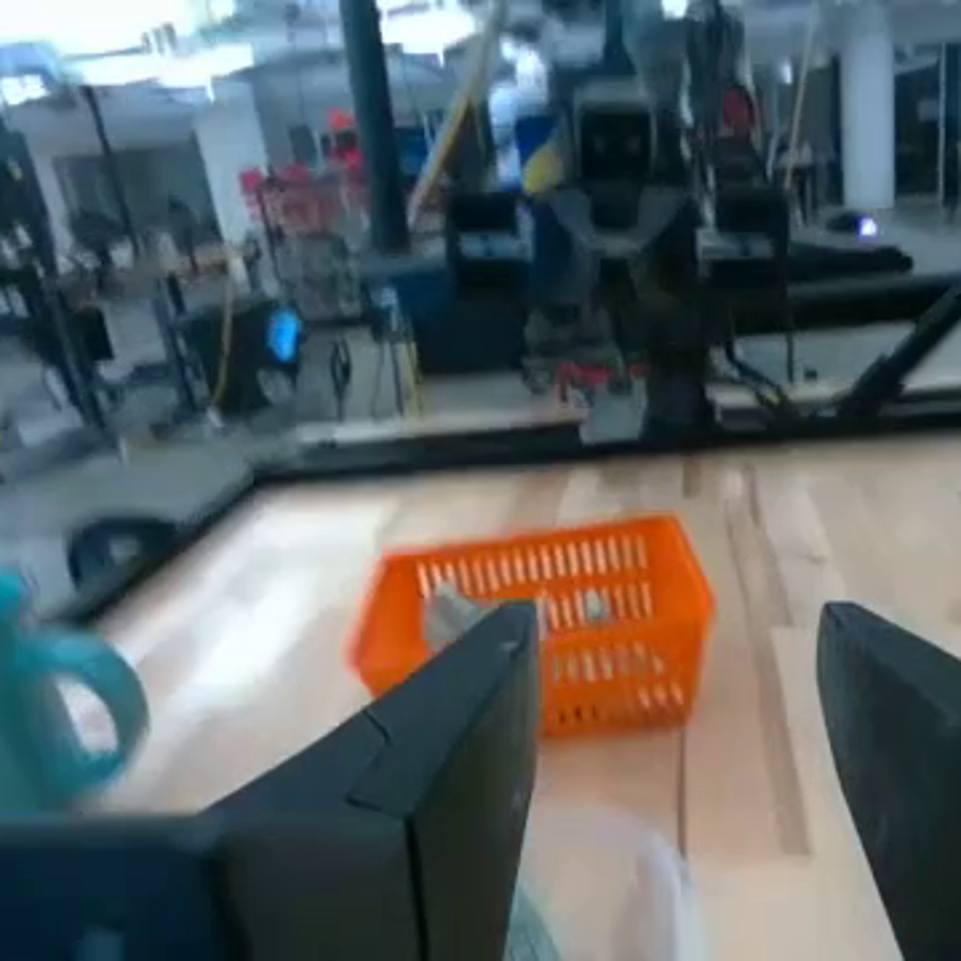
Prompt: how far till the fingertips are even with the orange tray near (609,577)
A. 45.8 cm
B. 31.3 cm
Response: B

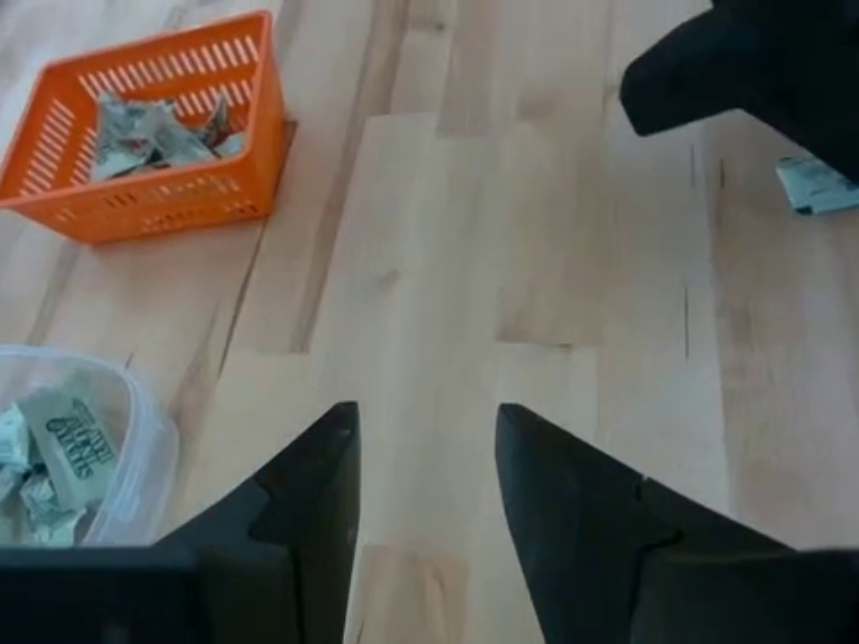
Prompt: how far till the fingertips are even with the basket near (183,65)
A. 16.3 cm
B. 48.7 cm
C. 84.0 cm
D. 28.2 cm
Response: D

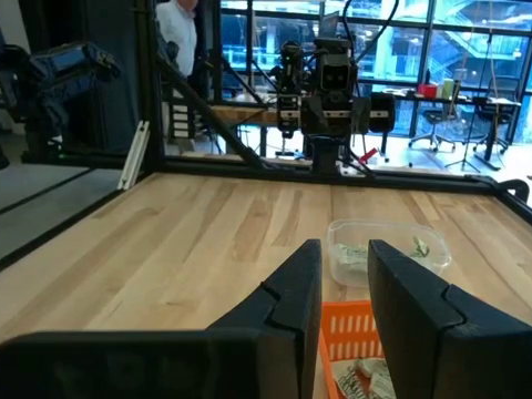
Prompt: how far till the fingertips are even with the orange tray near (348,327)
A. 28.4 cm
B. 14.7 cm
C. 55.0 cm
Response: B

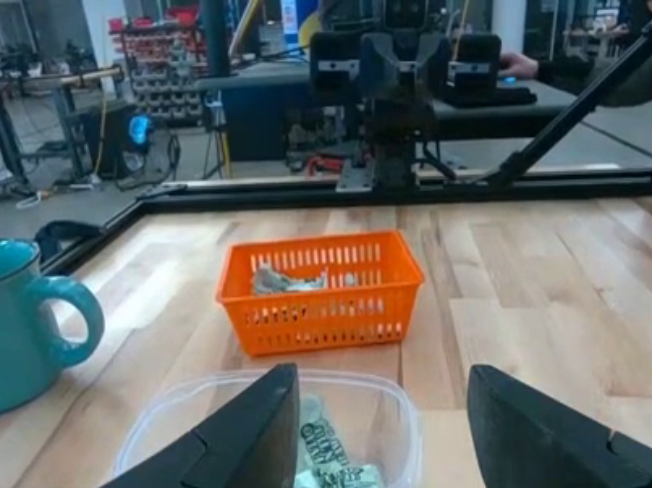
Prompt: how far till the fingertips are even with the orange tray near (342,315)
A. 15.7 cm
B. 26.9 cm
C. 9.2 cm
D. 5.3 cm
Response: B

